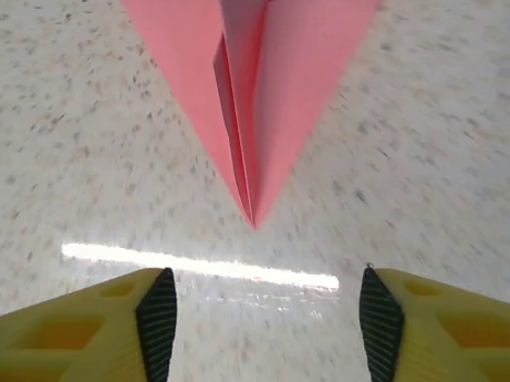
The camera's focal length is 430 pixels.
[request] In your own frame, how far and which ways do you need to move to touch the paper plane seen at (249,26)?
A. left by 1cm, down by 3cm, forward by 10cm B. left by 1cm, up by 3cm, forward by 10cm
[reply] B.
